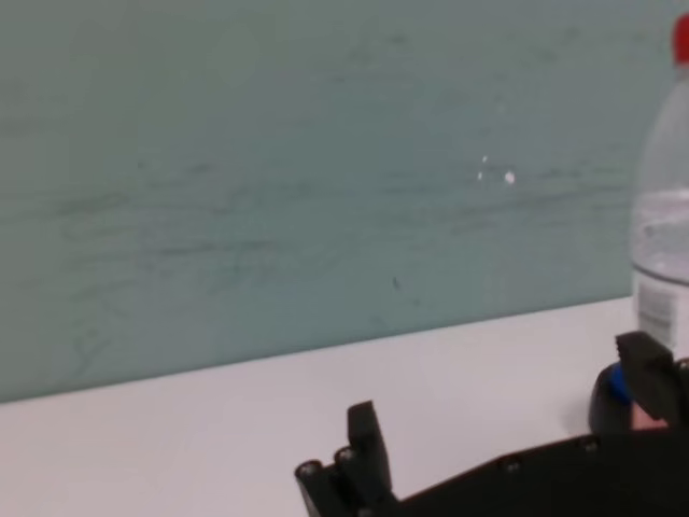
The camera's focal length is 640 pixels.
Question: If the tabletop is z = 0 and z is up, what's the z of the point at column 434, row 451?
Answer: 0.0 cm

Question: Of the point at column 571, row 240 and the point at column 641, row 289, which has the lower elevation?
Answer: the point at column 571, row 240

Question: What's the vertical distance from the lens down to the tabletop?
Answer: 22.0 cm

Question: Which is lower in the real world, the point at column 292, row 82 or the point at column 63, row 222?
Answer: the point at column 63, row 222

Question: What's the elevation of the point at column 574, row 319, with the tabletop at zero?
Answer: 0.0 cm

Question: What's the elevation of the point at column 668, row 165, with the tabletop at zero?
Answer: 17.2 cm

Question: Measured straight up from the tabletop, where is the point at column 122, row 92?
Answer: 22.4 cm

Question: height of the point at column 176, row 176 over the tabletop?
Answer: 16.0 cm

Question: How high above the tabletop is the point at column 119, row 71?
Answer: 23.9 cm

